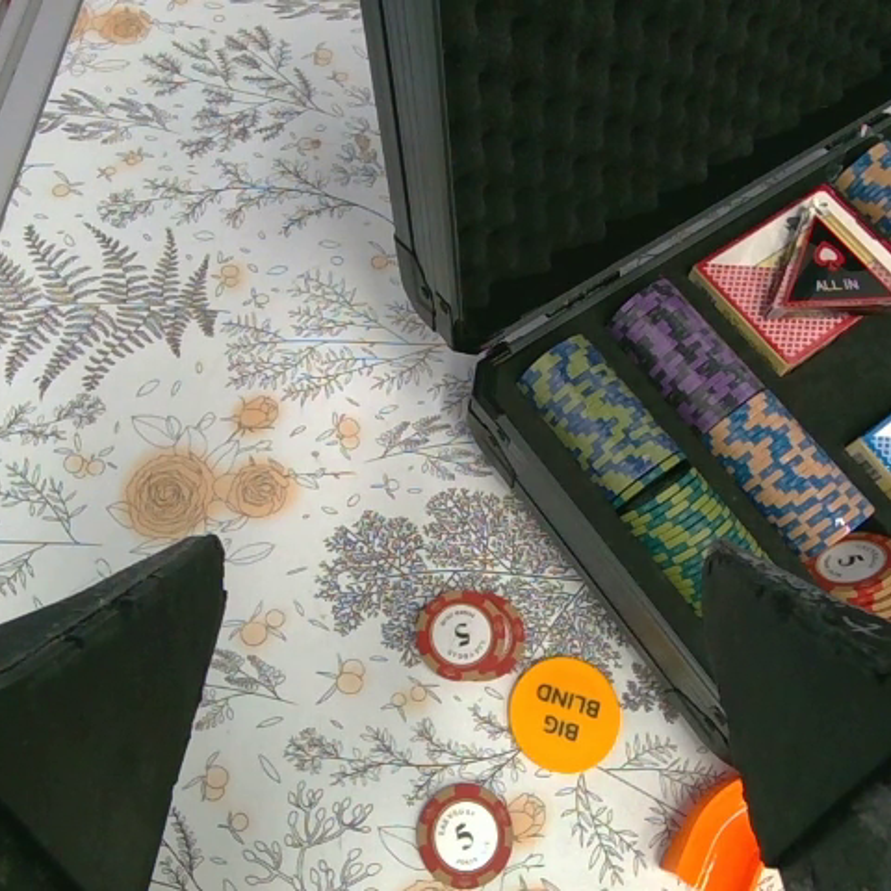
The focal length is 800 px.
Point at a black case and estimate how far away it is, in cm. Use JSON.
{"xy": [609, 129], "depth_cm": 33.3}
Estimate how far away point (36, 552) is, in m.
0.358
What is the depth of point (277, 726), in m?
0.340
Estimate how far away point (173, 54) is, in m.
0.470
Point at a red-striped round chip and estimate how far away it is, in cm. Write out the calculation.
Location: (466, 825)
Edge pixels: (418, 836), (511, 836)
Apparent size = 511 - 418 = 93 px
Actual size ≈ 3.8 cm
Distance = focal length * actual size / apparent size = 800 * 3.8 / 93 = 32.7 cm
